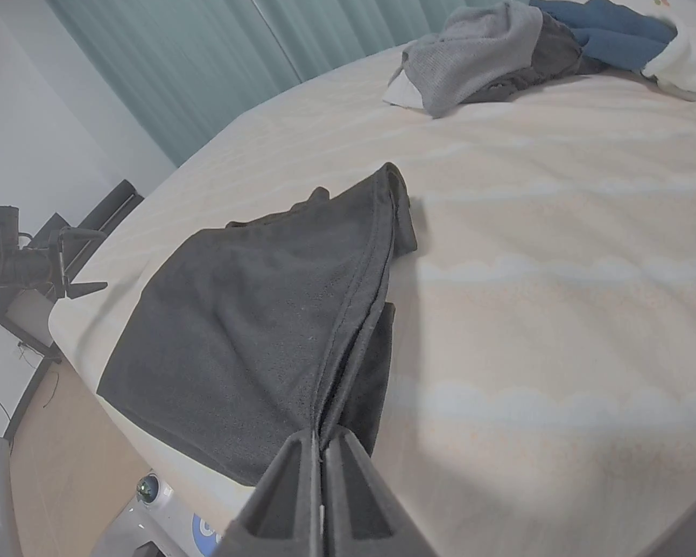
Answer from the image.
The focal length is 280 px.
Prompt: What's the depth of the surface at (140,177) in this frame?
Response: The depth of the surface at (140,177) is 2013 millimetres.

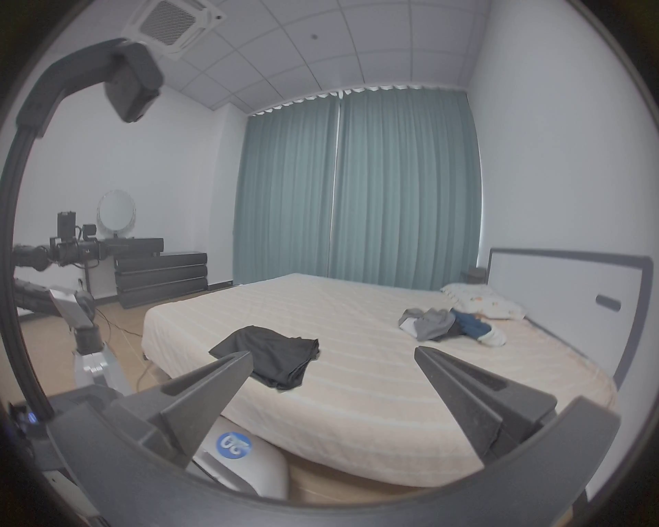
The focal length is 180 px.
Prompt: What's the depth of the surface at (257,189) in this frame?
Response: The depth of the surface at (257,189) is 2404 millimetres.

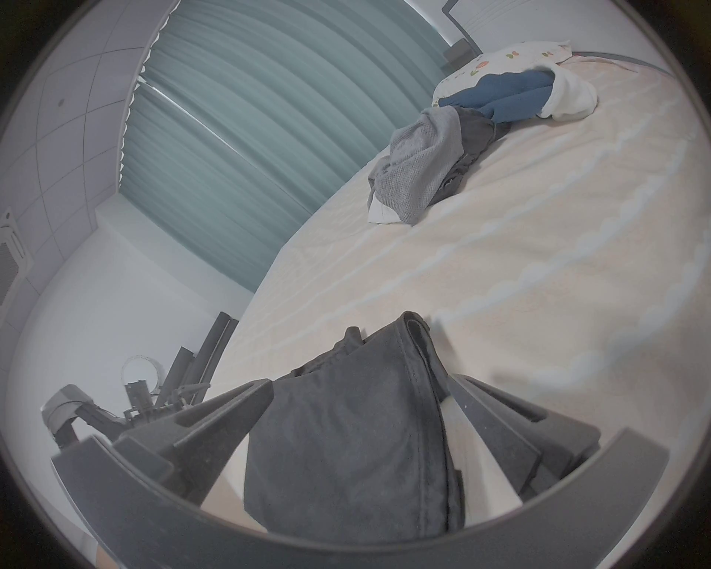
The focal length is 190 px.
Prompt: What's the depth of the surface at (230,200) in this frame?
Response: The depth of the surface at (230,200) is 1602 millimetres.

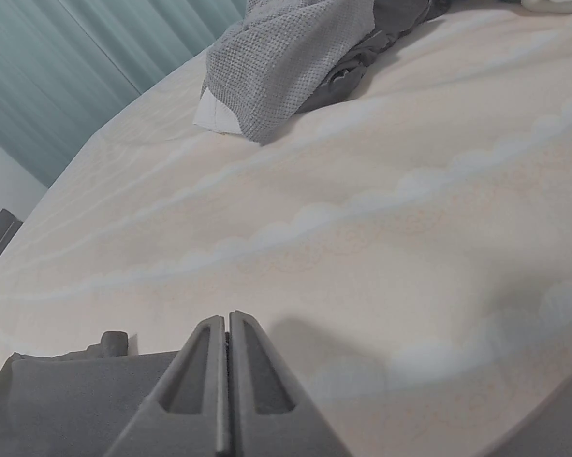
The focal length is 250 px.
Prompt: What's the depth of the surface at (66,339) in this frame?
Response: The depth of the surface at (66,339) is 161 millimetres.

